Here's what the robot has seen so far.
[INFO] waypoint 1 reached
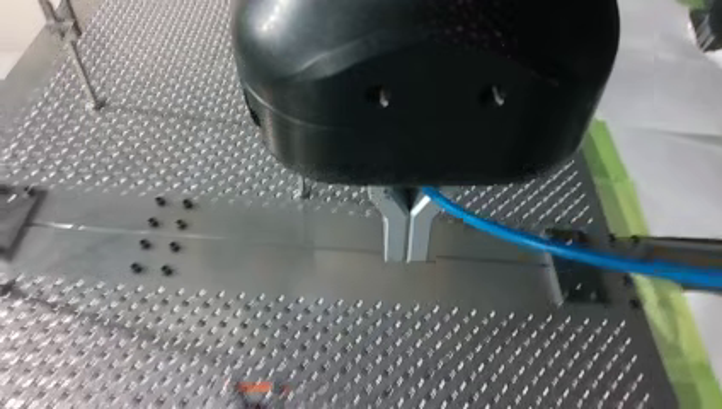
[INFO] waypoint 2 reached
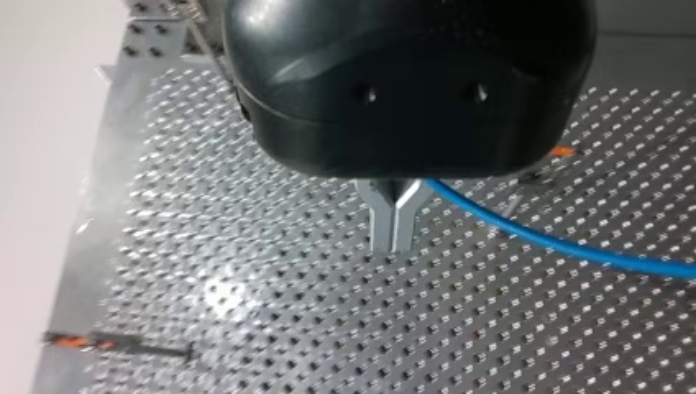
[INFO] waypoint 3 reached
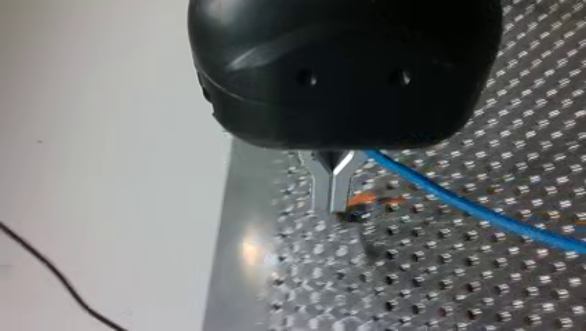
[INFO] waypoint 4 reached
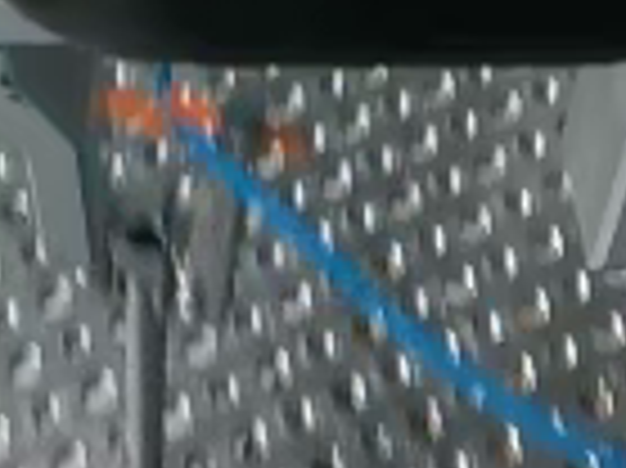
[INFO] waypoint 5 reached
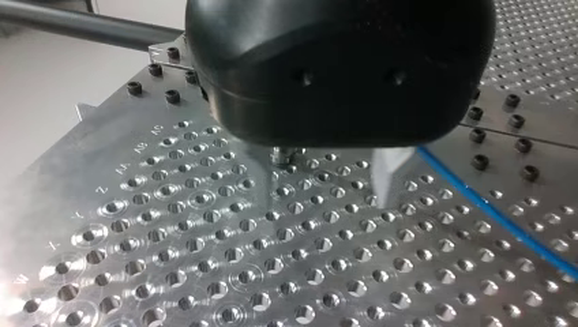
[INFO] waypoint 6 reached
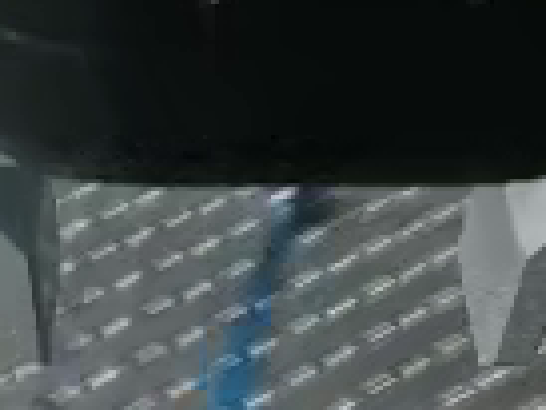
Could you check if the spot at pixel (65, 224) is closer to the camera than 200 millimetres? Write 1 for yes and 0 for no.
0
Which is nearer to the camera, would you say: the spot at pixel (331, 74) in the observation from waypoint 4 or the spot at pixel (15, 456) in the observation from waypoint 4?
the spot at pixel (15, 456) in the observation from waypoint 4
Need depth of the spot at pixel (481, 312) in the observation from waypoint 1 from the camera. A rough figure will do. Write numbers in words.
five hundred forty-three millimetres
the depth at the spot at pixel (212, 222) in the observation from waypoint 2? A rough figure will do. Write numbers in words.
four hundred eighty-six millimetres
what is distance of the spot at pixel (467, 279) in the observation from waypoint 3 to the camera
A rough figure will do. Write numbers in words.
three hundred twenty-six millimetres
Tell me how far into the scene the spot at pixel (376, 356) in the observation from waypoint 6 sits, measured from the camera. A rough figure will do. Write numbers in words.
three hundred twenty-nine millimetres
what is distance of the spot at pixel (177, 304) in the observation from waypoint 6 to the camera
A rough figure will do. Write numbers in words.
three hundred thirty-eight millimetres
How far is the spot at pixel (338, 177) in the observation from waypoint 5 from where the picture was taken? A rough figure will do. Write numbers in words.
two hundred forty-eight millimetres
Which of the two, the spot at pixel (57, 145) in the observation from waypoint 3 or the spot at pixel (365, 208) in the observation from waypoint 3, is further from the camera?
the spot at pixel (57, 145) in the observation from waypoint 3
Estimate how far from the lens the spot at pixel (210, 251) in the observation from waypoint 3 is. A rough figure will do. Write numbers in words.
three hundred seventy-nine millimetres
